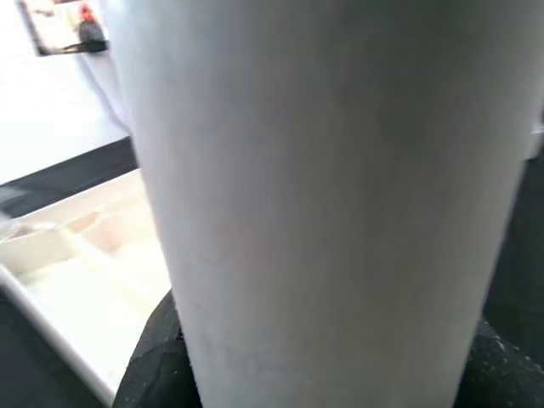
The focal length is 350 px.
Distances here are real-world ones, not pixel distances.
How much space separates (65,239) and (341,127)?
1.028ft

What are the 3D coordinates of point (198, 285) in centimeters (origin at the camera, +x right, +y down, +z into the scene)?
(-1.2, 1.4, 5.7)

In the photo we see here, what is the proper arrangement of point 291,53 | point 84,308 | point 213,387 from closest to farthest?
point 291,53
point 213,387
point 84,308

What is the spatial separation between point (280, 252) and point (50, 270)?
30.8 centimetres

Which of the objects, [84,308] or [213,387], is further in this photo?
[84,308]

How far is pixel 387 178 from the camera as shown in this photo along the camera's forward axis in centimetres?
4.4

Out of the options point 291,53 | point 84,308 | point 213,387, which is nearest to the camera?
point 291,53

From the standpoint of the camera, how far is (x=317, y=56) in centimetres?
4.0

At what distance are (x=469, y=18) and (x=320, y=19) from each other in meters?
0.017

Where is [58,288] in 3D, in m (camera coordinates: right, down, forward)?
(-0.168, 0.069, 0.269)

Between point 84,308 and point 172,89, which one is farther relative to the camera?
point 84,308

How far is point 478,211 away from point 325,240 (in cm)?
2.3

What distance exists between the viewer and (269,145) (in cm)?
4.3

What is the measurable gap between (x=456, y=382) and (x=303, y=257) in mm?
41

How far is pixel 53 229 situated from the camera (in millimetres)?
292

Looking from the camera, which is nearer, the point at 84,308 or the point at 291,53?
the point at 291,53

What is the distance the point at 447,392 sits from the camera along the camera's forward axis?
62 mm

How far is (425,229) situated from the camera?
48 mm

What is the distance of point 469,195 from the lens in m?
0.047

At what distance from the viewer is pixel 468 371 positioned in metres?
0.062

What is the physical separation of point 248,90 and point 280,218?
0.017m

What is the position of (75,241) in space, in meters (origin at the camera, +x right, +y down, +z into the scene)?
(-0.165, 0.035, 0.288)

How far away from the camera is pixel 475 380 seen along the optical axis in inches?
2.38
